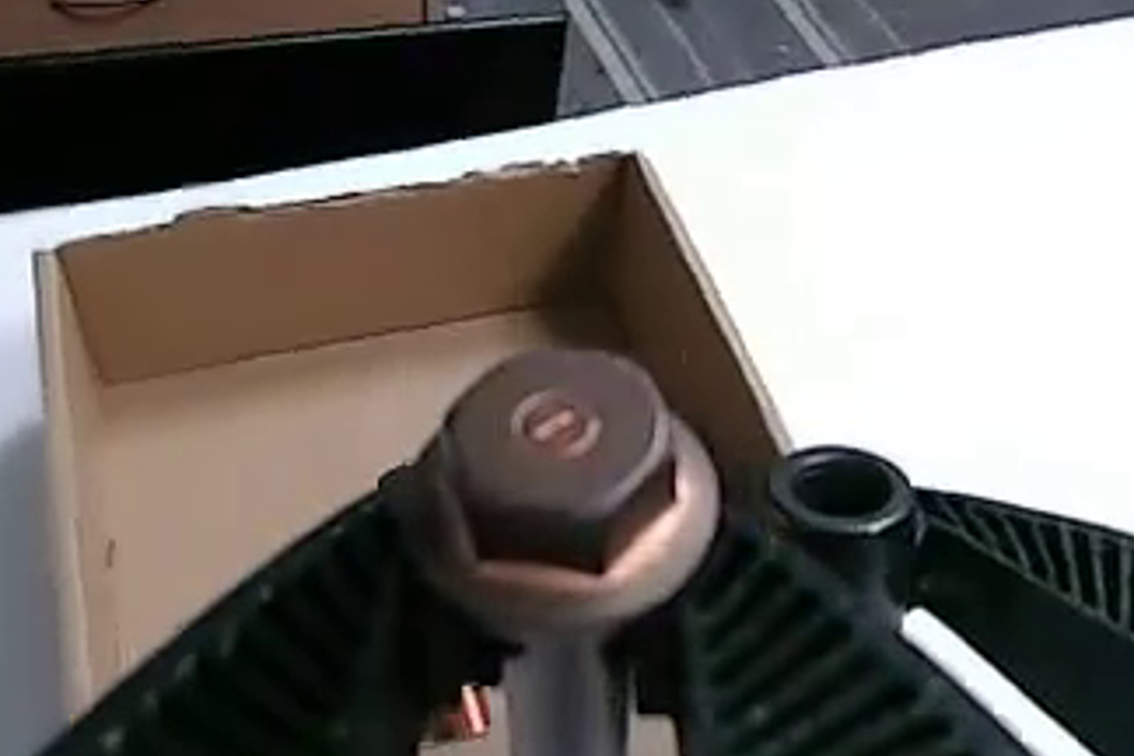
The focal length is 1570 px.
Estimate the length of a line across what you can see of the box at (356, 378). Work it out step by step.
True size ≈ 15.8 cm
Opposite edges: (49, 484), (694, 263)
Apparent size = √((694 − 49)² + (484 − 263)²) = 682 px
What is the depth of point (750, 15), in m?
1.788
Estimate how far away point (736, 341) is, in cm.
37.0
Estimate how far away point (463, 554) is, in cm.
11.3
